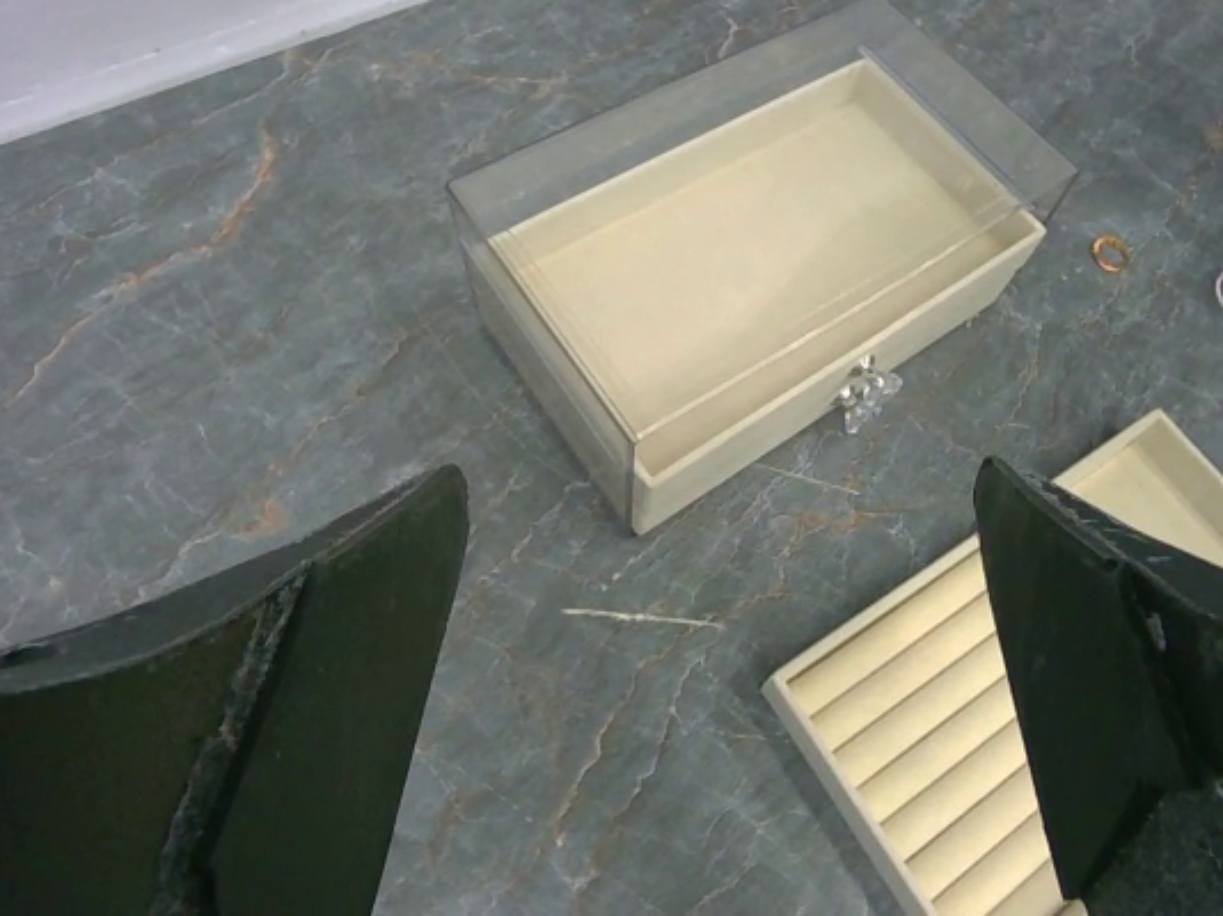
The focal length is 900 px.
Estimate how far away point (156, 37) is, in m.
0.49
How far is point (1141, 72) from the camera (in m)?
0.58
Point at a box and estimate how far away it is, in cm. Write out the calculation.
Position in the image: (711, 264)
Opposite edges: (696, 73), (863, 423)
Size in the image = sqrt((863 - 696)**2 + (423 - 73)**2) = 388 px
Real size ~ 17.5 cm
Depth = focal length * real size / size in the image = 900 * 17.5 / 388 = 40.6 cm
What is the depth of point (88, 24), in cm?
46.9
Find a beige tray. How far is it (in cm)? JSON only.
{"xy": [901, 715], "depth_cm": 35.8}
